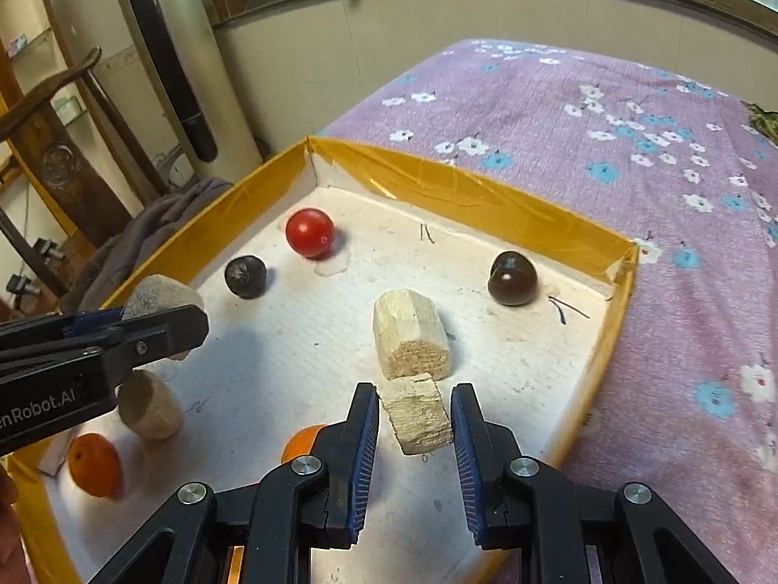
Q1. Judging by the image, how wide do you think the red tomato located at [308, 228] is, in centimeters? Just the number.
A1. 2.9

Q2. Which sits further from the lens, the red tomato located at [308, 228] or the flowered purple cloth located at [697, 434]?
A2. red tomato

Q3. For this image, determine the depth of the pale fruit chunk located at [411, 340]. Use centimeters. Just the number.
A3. 14.8

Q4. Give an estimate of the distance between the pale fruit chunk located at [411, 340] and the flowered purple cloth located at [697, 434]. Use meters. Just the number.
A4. 0.141

